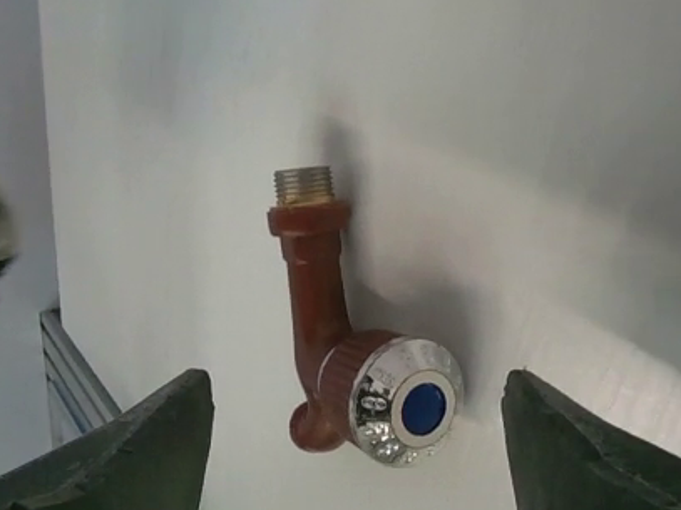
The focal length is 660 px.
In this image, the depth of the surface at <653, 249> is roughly 5.7 in.
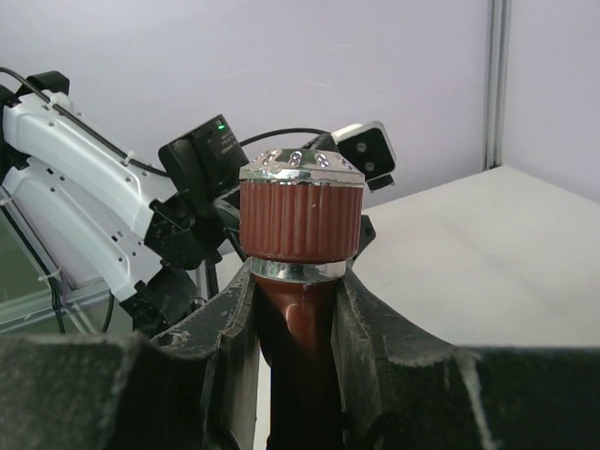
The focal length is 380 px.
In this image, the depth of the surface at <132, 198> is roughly 14.7 in.
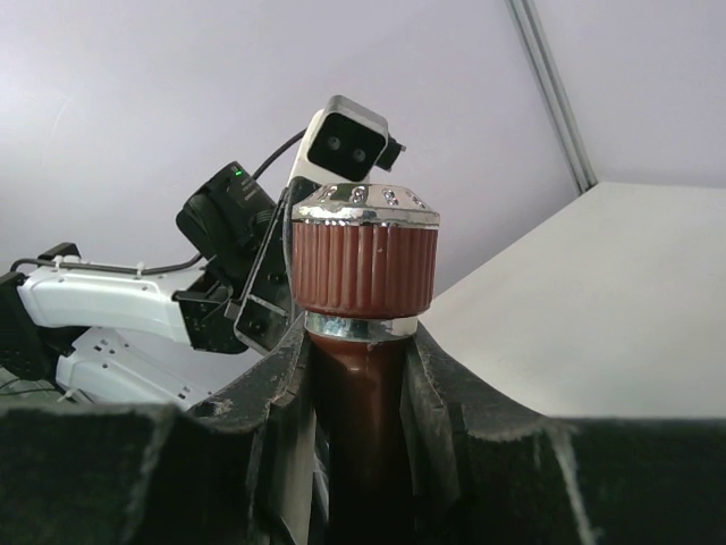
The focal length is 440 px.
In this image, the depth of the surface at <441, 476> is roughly 2.5 in.
